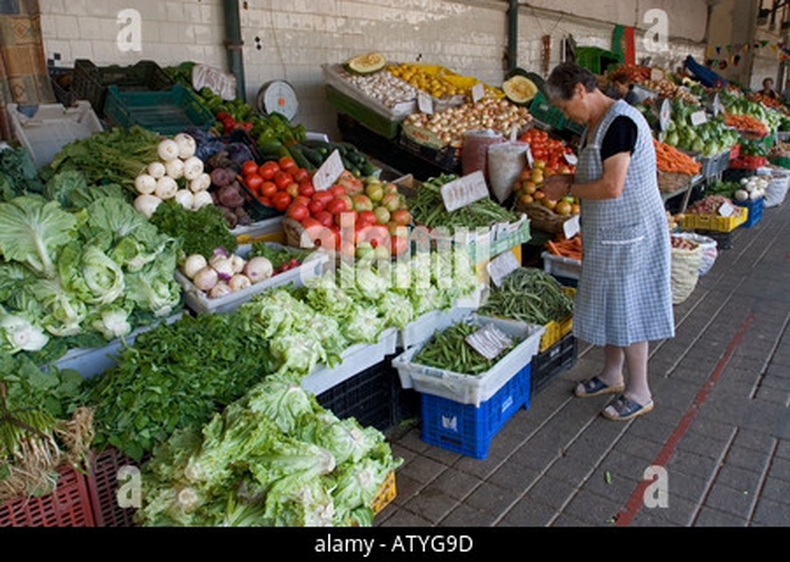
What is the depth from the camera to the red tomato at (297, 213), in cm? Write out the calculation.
Opposite edges: (285, 213), (309, 213)
Actual size parallel to the image plane ≈ 17.1 cm
Apparent size = 309 − 285 = 24 px
Focal length ≈ 590 px
Depth = focal length × actual size / apparent size = 590 × 17.1 / 24 = 420.4 cm
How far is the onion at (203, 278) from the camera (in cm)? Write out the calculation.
Opposite edges: (196, 287), (215, 270)
Actual size parallel to the image plane ≈ 14.0 cm
Apparent size = √((215 − 196)² + (287 − 270)²) = 25 px
Depth = focal length × actual size / apparent size = 590 × 14.0 / 25 = 330.4 cm
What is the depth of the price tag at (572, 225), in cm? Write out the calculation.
Opposite edges: (571, 216), (571, 238)
Actual size parallel to the image plane ≈ 19.5 cm
Apparent size = 238 − 216 = 22 px
Depth = focal length × actual size / apparent size = 590 × 19.5 / 22 = 523.0 cm
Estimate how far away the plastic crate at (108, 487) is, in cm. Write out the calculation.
Opposite edges: (109, 447), (109, 527)
Actual size parallel to the image plane ≈ 34.2 cm
Apparent size = 527 − 447 = 80 px
Depth = focal length × actual size / apparent size = 590 × 34.2 / 80 = 252.2 cm
